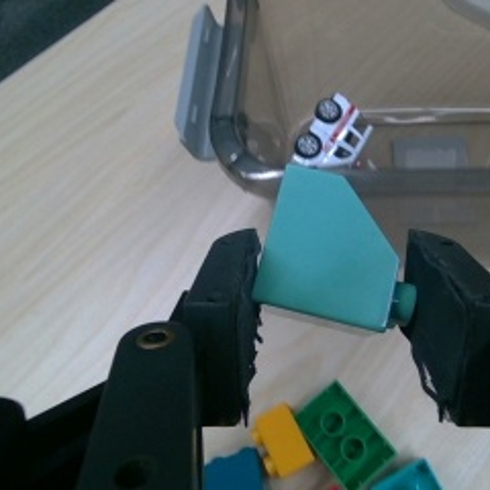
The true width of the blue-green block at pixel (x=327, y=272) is 3cm.
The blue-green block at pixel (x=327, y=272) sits 9cm from the camera.
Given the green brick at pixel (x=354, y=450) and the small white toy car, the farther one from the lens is the small white toy car.
